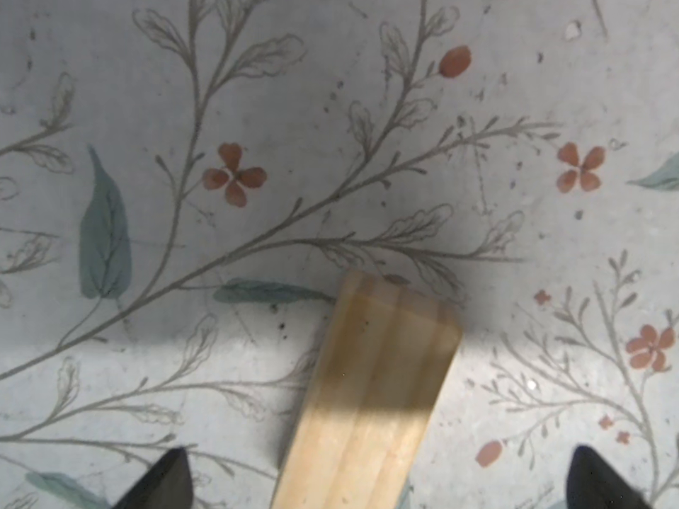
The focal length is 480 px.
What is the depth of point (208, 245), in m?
0.119
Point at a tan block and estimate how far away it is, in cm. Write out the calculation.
Location: (367, 410)
Endpoints: (306, 391), (425, 437)
Span in the image = sqrt((425 - 306)^2 + (437 - 391)^2) = 128 px
Real span: about 3.0 cm
Depth = focal length * real span / span in the image = 480 * 3.0 / 128 = 11.2 cm
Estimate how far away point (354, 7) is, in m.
0.108
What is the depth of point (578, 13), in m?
0.109
